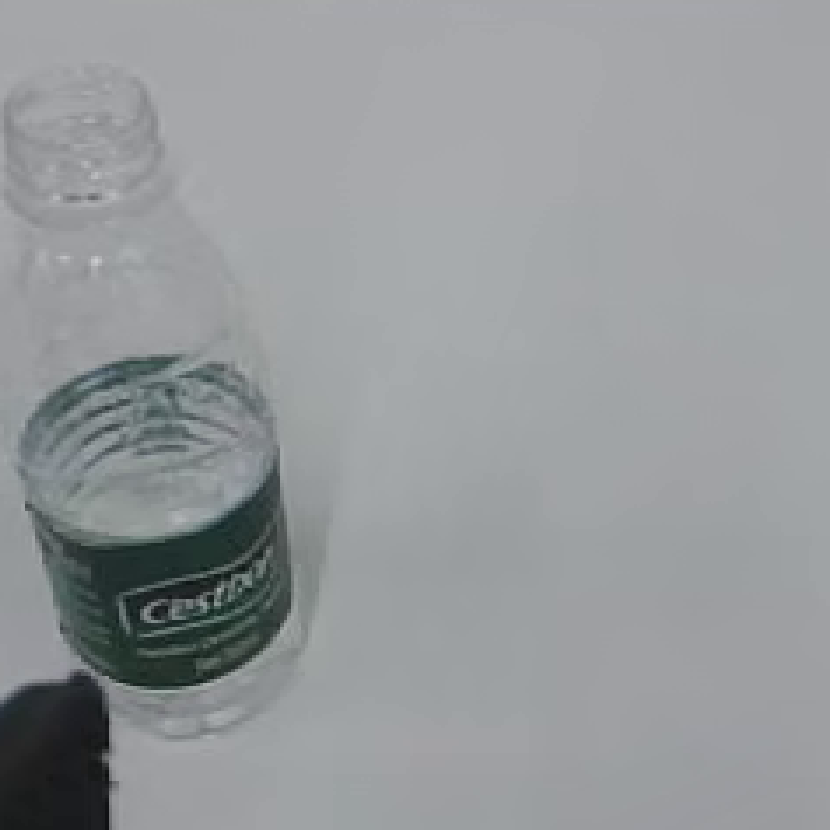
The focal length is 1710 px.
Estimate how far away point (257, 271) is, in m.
0.557
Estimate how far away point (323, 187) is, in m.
0.587
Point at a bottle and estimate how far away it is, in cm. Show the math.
Pixel: (141, 425)
Opposite edges: (5, 429), (261, 372)
Size in the image = √((261 - 5)² + (429 - 372)²) = 262 px
True size ≈ 5.6 cm
Depth = focal length × true size / size in the image = 1710 × 5.6 / 262 = 36.5 cm
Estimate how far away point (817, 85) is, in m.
0.634
